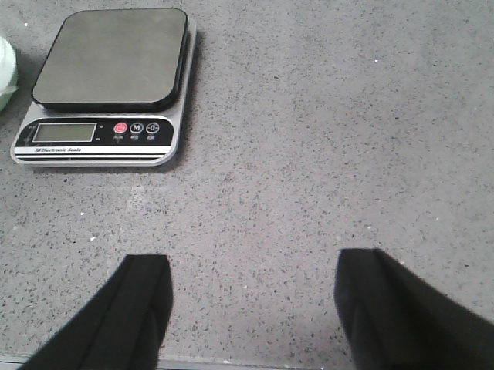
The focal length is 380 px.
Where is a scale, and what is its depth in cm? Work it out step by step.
Position in the image: (110, 88)
Opposite edges: (33, 87), (186, 87)
Size in the image = 186 - 33 = 153 px
Real size ≈ 14.1 cm
Distance from the camera = focal length · real size / size in the image = 380 · 14.1 / 153 = 35.0 cm
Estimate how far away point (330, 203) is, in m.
0.314
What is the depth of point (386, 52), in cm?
41.1
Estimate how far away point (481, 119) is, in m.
0.354
